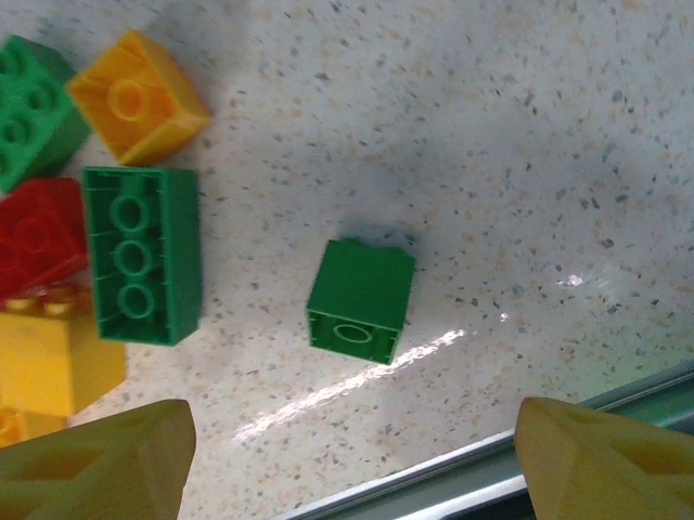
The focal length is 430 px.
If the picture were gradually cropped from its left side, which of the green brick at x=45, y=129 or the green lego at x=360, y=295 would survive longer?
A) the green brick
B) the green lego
B
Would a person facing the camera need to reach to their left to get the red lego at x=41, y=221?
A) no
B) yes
A
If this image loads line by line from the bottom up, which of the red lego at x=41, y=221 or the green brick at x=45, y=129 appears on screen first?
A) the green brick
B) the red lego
B
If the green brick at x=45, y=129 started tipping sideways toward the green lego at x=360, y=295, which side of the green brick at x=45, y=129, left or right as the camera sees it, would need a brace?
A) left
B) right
B
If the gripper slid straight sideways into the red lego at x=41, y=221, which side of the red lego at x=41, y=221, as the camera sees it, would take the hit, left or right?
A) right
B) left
A
